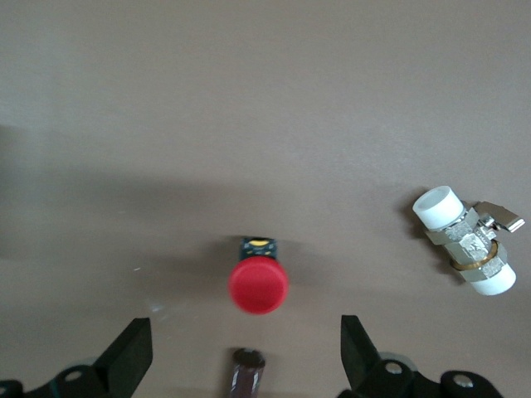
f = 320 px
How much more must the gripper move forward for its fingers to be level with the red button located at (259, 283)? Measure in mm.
42 millimeters
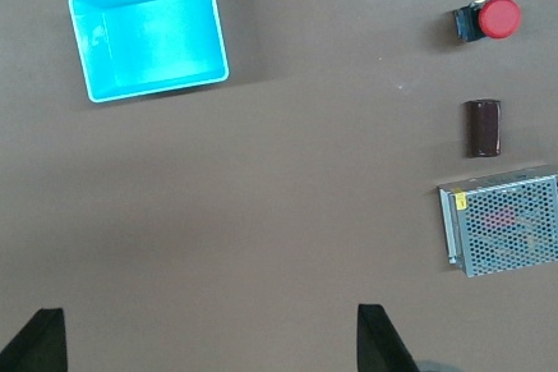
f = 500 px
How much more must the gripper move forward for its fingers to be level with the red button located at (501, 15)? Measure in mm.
314 millimeters
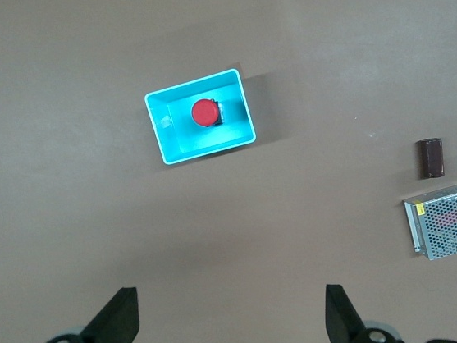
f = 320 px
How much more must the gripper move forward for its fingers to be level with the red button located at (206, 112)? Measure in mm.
300 millimeters
